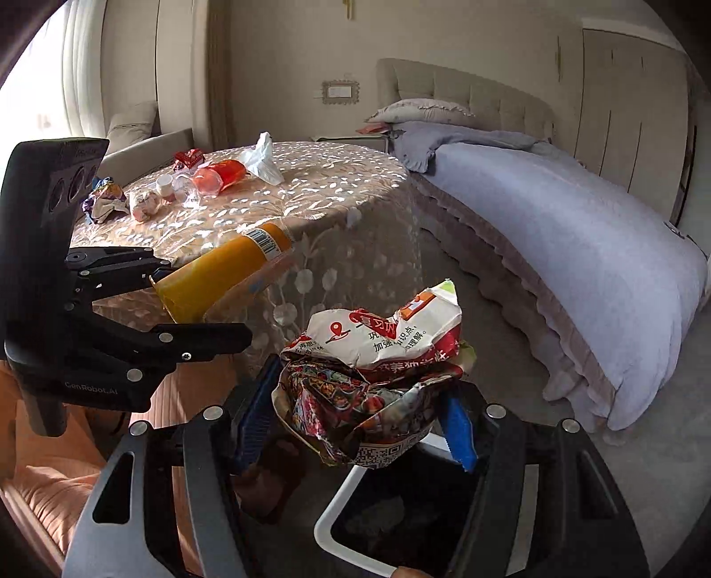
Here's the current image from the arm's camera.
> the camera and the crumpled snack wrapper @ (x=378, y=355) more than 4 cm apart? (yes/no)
Yes
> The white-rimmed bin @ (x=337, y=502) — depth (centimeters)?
25.0
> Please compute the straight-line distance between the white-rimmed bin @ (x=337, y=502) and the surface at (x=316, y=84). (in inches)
85.0
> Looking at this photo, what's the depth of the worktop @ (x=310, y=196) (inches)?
12.2
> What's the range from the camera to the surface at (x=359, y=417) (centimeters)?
7.6
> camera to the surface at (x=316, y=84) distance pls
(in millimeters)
1520
